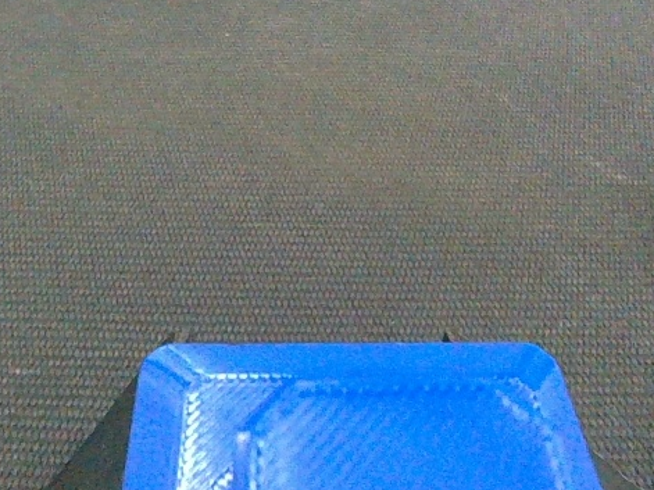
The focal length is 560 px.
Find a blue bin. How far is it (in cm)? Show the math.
Location: (321, 449)
Opposite edges: (129, 449), (586, 449)
Apparent span = 586 − 129 = 457 px
Actual span ≈ 5.2 cm
Distance = focal length × actual span ÷ apparent span = 560 × 5.2 ÷ 457 = 6.4 cm
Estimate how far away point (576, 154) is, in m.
0.168
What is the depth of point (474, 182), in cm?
16.1
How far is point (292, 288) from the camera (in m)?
0.141
